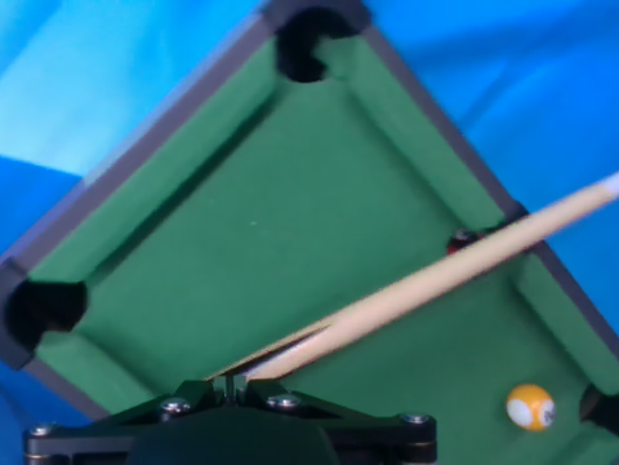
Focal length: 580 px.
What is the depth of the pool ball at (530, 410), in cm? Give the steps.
True span ≈ 2.6 cm
Endpoints: (530, 384), (530, 430)
Apparent span = 430 − 384 = 46 px
Distance from the camera = focal length × true span ÷ apparent span = 580 × 2.6 ÷ 46 = 32.8 cm
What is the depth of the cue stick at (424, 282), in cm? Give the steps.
True span ≈ 1.6 cm
Endpoints: (418, 270), (433, 299)
Apparent span = √((433 − 418)² + (299 − 270)²) = 33 px
Distance from the camera = focal length × true span ÷ apparent span = 580 × 1.6 ÷ 33 = 28.1 cm
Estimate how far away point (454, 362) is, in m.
0.339
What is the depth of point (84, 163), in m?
0.323
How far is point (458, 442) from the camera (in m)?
0.353
